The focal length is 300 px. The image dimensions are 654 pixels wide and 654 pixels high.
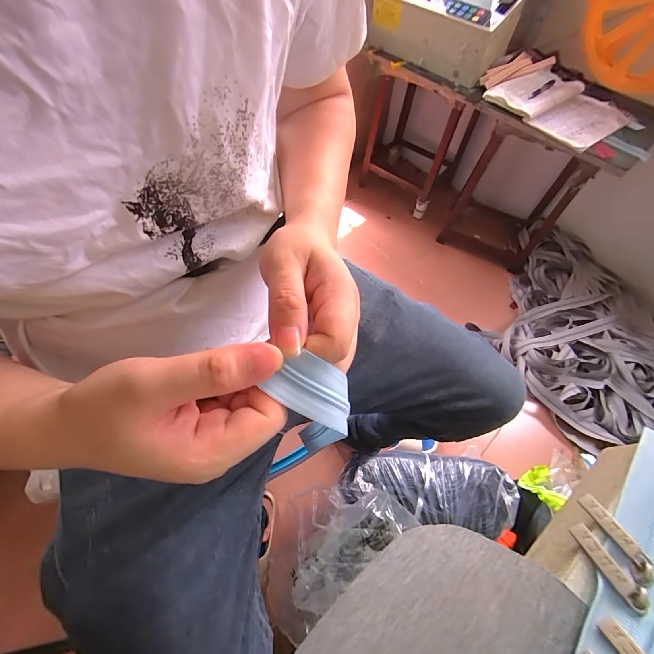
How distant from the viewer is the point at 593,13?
0.712m

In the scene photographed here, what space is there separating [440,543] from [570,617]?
0.212ft

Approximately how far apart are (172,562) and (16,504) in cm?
84.1

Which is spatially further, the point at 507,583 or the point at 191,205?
the point at 191,205

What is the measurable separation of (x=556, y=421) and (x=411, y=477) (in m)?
0.505

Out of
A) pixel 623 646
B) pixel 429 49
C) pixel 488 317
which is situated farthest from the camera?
pixel 488 317

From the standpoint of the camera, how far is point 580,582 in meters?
0.158

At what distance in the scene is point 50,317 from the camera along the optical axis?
0.857ft

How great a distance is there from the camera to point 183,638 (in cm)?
27.0

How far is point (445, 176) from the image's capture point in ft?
4.300

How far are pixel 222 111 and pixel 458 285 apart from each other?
3.858 feet

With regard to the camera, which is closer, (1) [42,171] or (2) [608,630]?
(2) [608,630]

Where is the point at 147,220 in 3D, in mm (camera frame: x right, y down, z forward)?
(-130, -77, 220)

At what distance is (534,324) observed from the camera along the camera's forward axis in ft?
3.431

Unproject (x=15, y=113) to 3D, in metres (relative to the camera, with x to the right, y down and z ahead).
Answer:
(-0.155, -0.106, 0.151)

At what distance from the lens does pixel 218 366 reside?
148mm

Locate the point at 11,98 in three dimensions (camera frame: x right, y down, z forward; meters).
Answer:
(-0.153, -0.111, 0.148)

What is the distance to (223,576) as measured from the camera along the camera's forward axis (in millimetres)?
307

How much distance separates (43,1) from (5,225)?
0.110 metres

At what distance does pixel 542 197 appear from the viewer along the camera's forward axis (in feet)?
3.706

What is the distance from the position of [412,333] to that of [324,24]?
0.321m

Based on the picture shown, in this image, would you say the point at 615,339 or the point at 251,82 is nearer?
the point at 251,82

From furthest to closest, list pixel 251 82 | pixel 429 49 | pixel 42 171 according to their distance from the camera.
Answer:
pixel 429 49
pixel 251 82
pixel 42 171
